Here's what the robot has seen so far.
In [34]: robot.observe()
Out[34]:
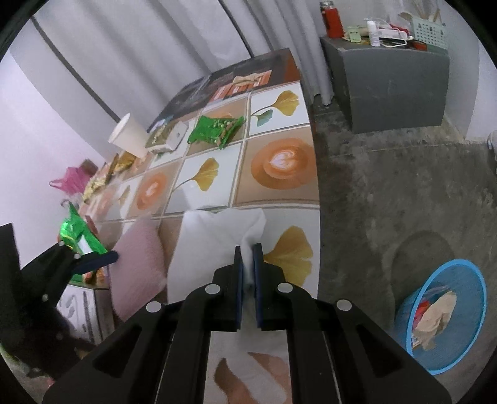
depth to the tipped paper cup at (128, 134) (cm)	30.0
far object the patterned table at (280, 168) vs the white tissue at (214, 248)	patterned table
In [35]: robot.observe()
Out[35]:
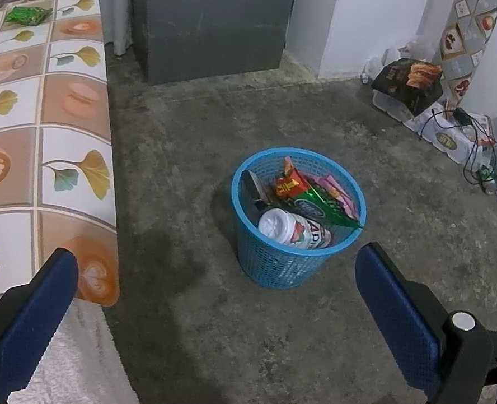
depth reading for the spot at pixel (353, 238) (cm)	57.2
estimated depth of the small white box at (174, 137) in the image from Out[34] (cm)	28.8
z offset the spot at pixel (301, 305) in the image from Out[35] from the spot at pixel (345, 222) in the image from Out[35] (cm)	13.3
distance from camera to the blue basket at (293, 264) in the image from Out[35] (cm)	60.4
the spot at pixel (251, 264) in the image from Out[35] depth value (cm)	68.1
